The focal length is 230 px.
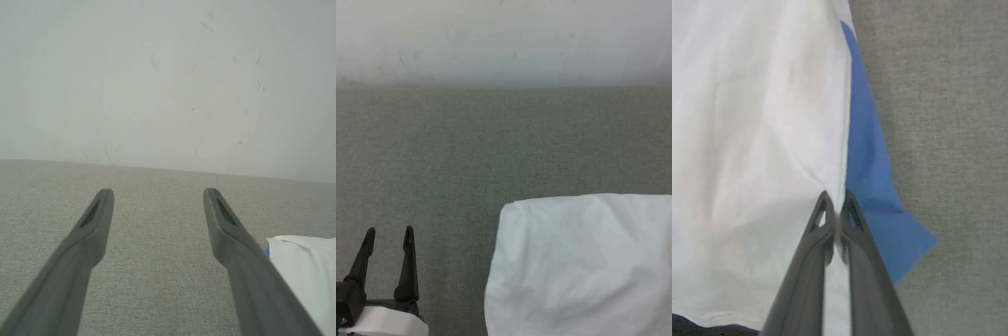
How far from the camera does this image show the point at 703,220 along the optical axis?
14.0cm

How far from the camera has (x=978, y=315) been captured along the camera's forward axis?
4.69 inches

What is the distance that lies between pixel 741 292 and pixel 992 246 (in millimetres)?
148

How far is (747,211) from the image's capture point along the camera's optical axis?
13.8 cm

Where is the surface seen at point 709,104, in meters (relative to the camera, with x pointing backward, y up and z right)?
(-0.143, 0.040, -0.083)

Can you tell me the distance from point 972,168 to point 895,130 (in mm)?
44

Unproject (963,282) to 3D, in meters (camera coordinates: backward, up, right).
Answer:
(-0.120, -0.060, 0.065)

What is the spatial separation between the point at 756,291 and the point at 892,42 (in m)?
0.17

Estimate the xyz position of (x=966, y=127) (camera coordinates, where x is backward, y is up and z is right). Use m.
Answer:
(-0.120, 0.021, 0.066)

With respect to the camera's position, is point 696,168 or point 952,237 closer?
point 952,237

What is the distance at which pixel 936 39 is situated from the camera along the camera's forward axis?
0.12 m

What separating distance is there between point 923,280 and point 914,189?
49 mm

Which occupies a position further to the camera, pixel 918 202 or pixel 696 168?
pixel 696 168

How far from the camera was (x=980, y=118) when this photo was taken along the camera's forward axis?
11.9cm

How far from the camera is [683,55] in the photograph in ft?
0.48

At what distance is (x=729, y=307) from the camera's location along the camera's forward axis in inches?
5.72

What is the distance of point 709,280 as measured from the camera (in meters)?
0.14

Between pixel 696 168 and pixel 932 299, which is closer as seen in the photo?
pixel 932 299

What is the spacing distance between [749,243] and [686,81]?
0.11 m

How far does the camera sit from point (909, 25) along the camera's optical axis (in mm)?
127

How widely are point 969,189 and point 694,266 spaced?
170 millimetres
